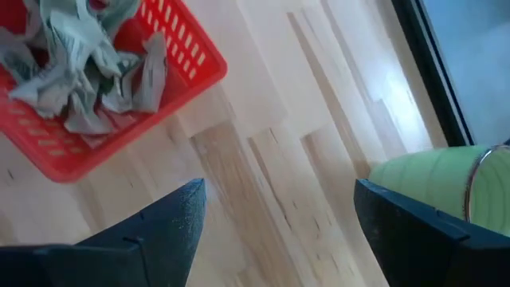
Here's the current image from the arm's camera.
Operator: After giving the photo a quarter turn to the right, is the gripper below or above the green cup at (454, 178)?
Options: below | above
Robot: above
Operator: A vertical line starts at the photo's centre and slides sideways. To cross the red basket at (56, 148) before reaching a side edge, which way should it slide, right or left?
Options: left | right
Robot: left
